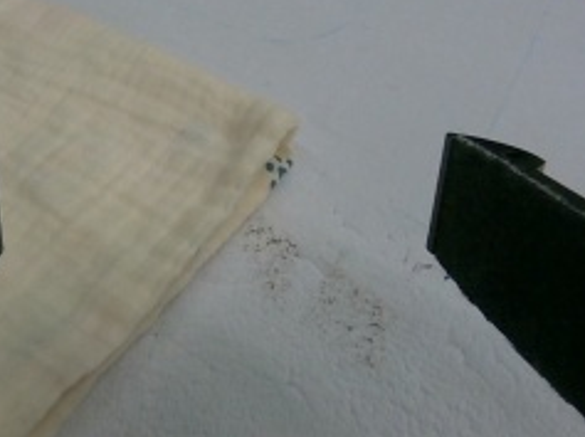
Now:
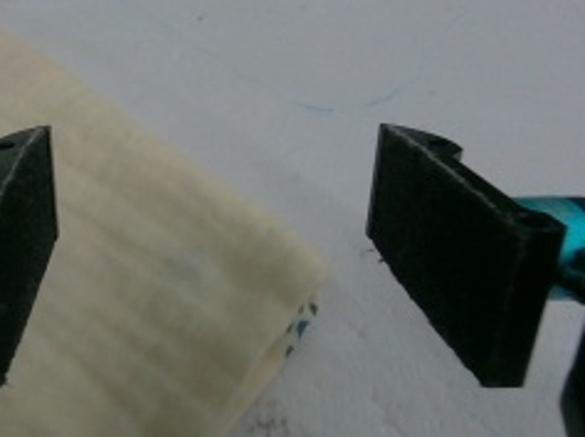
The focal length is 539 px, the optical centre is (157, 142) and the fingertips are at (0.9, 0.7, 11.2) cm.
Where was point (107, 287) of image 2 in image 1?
[136, 151]
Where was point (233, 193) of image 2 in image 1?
[223, 86]
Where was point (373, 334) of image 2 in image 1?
[332, 173]
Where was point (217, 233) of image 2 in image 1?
[216, 110]
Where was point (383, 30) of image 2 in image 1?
out of view
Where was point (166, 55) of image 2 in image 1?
[164, 10]
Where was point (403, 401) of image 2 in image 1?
[356, 211]
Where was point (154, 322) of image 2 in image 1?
[174, 169]
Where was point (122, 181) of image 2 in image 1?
[143, 82]
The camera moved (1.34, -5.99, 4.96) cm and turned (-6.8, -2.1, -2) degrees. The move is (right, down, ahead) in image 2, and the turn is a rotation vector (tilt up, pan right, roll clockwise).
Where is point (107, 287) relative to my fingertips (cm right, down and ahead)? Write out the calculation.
In image 1: (136, 151)
Lens distortion: small
Corrected for the turn = (136, 151) rotated by (6.8, 2.1, 2) degrees = (157, 86)
Disparity in y = 86 - 287 = -201 px
Pixels from centre = 86 - 142 = -56 px
Depth = (focal length * move down - pixels from centre * move ahead) / disparity = (539 * (-5.99) - (-56) * 4.96) / (-201) = (-3228.61 - (-277.76)) / (-201) = -2950.85 / (-201) = 14.7 cm
Right of the camera = (x - centre x) * depth / focal length = (107 - 157) * 14.7 / 539 = -1.4 cm
Down from the camera = (y - centre y) * depth / focal length = (287 - 142) * 14.7 / 539 = 4.0 cm
Offset = (right, down, depth) - fingertips = (-1.4, 4.0, 14.7) - (0.9, 0.7, 11.2) = (-2.3, 3.3, 3.5) cm
Between the fingers? no
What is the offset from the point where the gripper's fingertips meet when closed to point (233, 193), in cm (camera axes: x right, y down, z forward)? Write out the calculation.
In image 1: (223, 86)
Lens distortion: small
Corrected for the turn = (223, 86) rotated by (6.8, 2.1, 2) degrees = (248, 23)
Disparity in y = 23 - 193 = -170 px
Pixels from centre = 23 - 142 = -119 px
Depth = (focal length * move down - pixels from centre * move ahead) / disparity = (539 * (-5.99) - (-119) * 4.96) / (-170) = (-3228.61 - (-590.24)) / (-170) = -2638.37 / (-170) = 15.5 cm
Right of the camera = (x - centre x) * depth / focal length = (233 - 157) * 15.5 / 539 = 2.2 cm
Down from the camera = (y - centre y) * depth / focal length = (193 - 142) * 15.5 / 539 = 1.5 cm
Offset = (right, down, depth) - fingertips = (2.2, 1.5, 15.5) - (0.9, 0.7, 11.2) = (1.3, 0.8, 4.3) cm
Between the fingers? no
